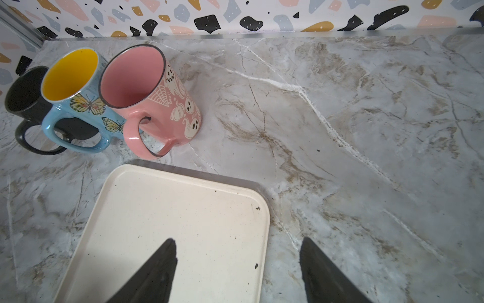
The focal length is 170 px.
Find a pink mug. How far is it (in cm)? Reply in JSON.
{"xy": [142, 89], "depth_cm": 24.8}
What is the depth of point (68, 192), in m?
0.303
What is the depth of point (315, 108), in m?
0.273
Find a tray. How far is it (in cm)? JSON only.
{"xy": [152, 205], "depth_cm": 26.4}
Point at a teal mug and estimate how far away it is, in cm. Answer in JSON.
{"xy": [69, 86], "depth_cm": 25.2}
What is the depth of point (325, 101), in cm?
27.4
